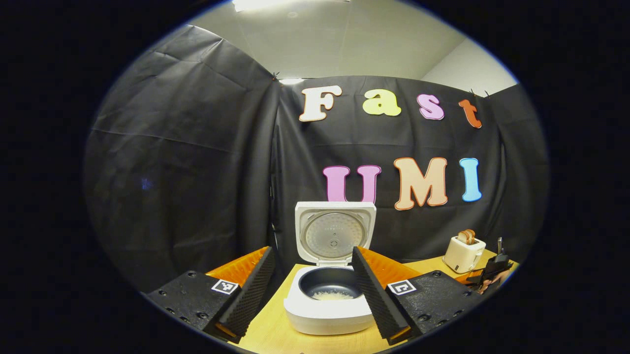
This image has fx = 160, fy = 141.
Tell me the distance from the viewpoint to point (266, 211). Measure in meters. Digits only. 0.778
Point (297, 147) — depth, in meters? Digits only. 0.908
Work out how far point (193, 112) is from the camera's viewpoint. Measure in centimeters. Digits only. 36.8
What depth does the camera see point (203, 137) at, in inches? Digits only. 17.0
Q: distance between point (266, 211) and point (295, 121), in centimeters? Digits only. 64.0
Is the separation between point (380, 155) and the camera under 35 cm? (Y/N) N
